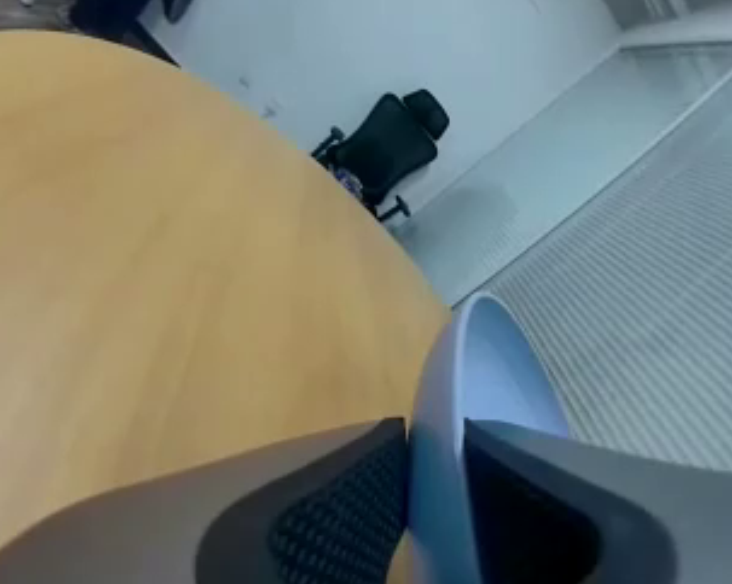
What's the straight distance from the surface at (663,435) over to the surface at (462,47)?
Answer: Roughly 2.349 meters.
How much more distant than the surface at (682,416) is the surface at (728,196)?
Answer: Roughly 0.141 meters.
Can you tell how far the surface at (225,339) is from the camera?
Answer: Roughly 0.257 meters.
